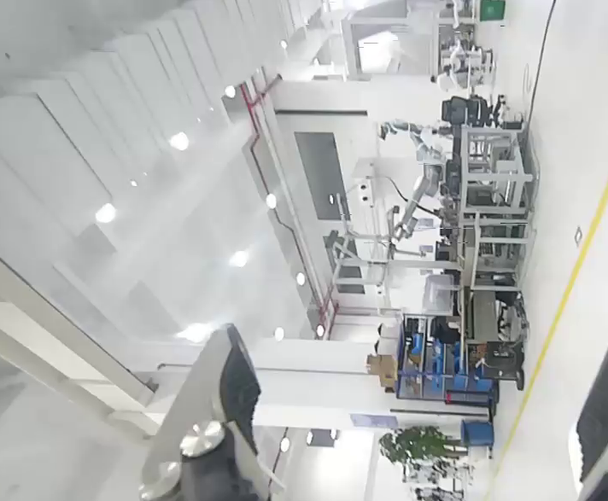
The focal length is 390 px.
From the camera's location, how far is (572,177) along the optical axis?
2505mm

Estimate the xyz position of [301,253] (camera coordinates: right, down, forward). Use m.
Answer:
(0.034, 0.082, 6.252)

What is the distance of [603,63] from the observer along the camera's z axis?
215.0 cm

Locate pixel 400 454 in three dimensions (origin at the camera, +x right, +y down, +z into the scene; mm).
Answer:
(1188, 2632, 4504)

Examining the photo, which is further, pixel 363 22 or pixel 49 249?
pixel 363 22

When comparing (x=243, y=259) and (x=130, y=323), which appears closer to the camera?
(x=130, y=323)

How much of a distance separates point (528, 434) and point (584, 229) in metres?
2.027

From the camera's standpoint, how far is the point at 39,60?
146.56 inches

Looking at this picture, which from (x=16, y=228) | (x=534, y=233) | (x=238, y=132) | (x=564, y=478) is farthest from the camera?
(x=238, y=132)

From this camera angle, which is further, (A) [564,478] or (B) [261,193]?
(B) [261,193]

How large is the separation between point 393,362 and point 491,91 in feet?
11.401

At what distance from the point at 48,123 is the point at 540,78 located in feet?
12.588

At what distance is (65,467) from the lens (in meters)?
3.934

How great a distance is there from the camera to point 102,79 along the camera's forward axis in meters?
3.428

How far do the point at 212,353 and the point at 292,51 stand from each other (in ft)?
20.375

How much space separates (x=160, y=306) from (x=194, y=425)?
450.8cm

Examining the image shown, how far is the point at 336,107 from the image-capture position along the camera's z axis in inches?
215.53

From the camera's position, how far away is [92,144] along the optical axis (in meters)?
3.355

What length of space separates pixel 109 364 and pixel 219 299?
5.133 ft

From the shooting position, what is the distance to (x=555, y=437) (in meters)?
2.313

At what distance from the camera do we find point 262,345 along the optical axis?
188.49 inches

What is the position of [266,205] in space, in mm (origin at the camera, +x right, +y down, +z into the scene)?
(-422, -571, 5607)

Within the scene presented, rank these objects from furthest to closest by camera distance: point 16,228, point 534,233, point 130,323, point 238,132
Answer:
point 238,132 > point 130,323 > point 534,233 > point 16,228
